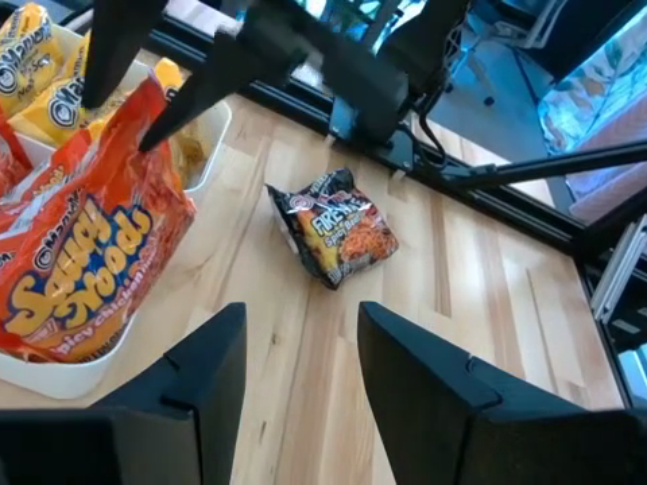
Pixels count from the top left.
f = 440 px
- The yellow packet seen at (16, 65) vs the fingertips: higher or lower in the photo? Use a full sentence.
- In the photo, the yellow packet seen at (16, 65) appears higher than the fingertips.
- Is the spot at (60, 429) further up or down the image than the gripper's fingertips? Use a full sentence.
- The spot at (60, 429) is further down in the image.
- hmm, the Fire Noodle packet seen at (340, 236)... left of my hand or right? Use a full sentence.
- The Fire Noodle packet seen at (340, 236) is positioned to the gripper's right.
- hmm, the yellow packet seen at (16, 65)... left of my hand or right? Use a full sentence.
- The yellow packet seen at (16, 65) is positioned to the gripper's left.
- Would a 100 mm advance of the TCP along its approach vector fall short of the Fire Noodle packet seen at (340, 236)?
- yes
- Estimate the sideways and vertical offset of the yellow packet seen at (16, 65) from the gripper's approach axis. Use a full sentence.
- The sideways and vertical offset from the gripper's axis to the yellow packet seen at (16, 65) is 18.8 cm to the left and 7.2 cm up.
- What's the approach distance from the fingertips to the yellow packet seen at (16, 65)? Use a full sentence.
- Counting only the direction the gripper points, the yellow packet seen at (16, 65) is ahead of the jaw tips by 24.0 cm.
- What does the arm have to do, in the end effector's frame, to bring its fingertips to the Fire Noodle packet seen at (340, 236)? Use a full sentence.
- In the gripper's own frame, the offset from the fingertips to the Fire Noodle packet seen at (340, 236) is 6.5 cm to the right, 8.1 cm down and 31.0 cm forward.
